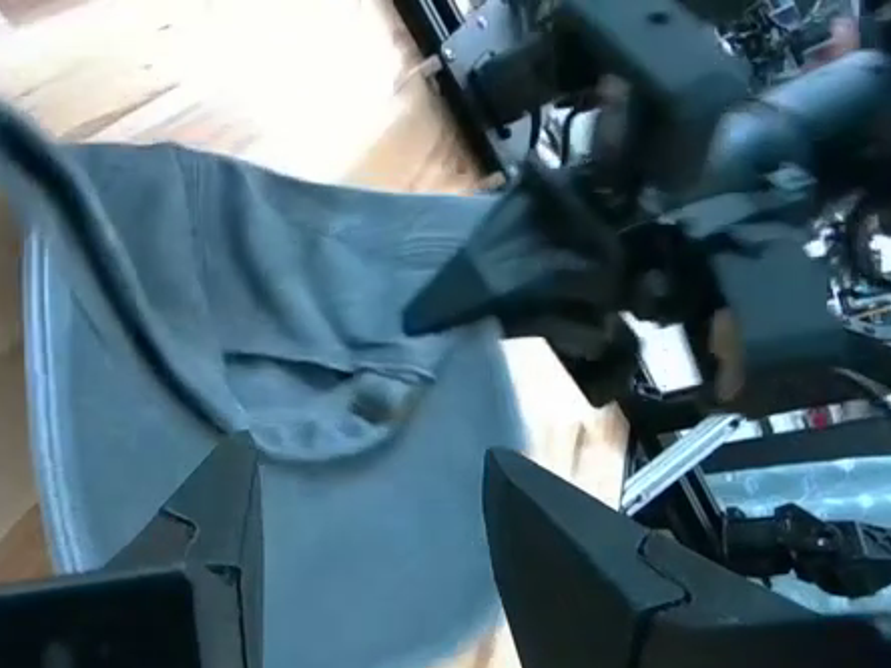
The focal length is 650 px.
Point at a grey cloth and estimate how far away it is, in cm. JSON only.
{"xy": [225, 277], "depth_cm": 29.6}
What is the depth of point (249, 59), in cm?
38.5
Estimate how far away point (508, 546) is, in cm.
9.6
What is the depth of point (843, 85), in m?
0.23
